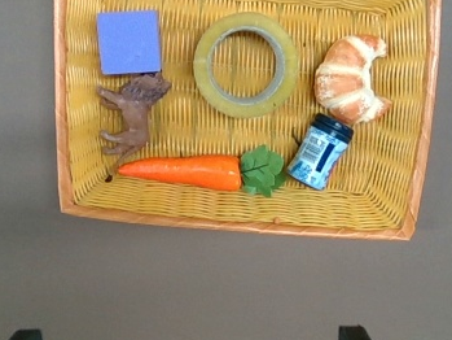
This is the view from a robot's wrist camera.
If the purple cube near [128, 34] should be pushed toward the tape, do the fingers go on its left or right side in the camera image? left
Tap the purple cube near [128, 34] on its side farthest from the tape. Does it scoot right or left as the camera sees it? right
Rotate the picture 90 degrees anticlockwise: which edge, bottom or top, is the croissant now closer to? top
